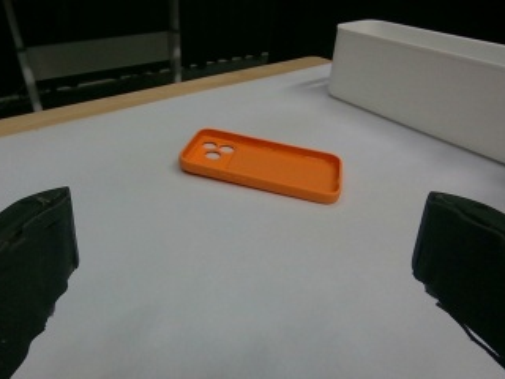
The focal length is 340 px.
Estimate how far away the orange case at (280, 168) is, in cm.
33.8
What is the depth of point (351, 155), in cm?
36.9
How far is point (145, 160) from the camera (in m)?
0.348
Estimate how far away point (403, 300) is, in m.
0.223
